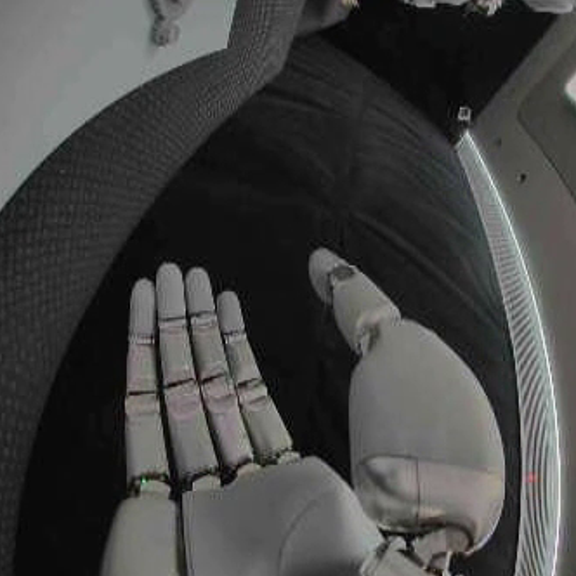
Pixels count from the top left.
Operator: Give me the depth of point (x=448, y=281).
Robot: ~1003 millimetres
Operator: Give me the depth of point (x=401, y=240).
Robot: ~963 millimetres
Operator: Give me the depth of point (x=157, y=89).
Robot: ~193 millimetres
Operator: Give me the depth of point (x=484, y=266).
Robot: ~1305 millimetres
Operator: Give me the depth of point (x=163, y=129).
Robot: ~239 millimetres
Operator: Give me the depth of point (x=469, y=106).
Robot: ~1922 millimetres
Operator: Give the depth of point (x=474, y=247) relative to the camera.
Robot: ~1338 millimetres
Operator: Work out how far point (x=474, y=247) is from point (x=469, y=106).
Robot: ~1752 millimetres
